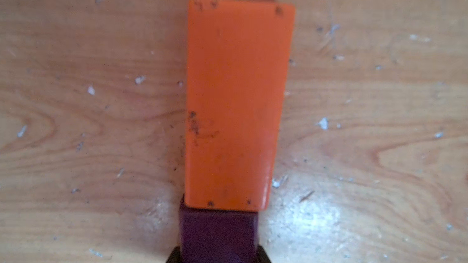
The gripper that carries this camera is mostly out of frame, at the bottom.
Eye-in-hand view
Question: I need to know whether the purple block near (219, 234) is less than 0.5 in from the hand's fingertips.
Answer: nope

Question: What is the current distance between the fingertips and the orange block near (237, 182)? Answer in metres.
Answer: about 0.046 m

